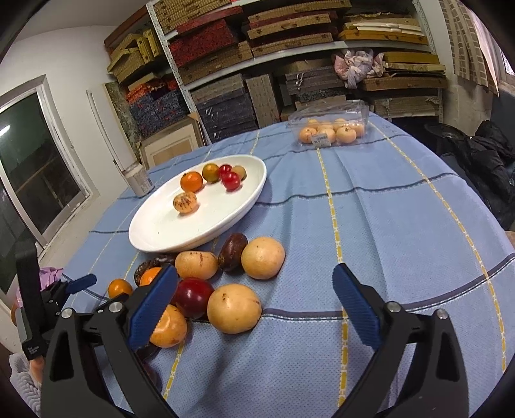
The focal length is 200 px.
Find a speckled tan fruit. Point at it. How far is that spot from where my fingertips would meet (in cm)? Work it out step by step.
Where the fingertips would meet: pixel (256, 266), depth: about 12.9 cm
Speckled tan fruit: pixel (263, 256), depth: about 18.1 cm
Ahead = object depth - fingertip depth = 18.1 - 12.9 = 5.2 cm
Right of the fingertips: about 0.8 cm
Down from the fingertips: about 0.5 cm
Distance = sqrt(ahead^2 + right^2 + down^2) = sqrt(5.2^2 + 0.8^2 + 0.5^2) = 5.3 cm
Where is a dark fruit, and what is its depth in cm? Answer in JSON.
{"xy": [192, 295], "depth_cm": 16.0}
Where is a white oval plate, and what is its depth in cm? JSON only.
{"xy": [158, 228], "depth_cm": 31.9}
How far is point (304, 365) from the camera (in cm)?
11.3
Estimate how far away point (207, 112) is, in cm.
129.3
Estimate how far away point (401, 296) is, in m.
0.12
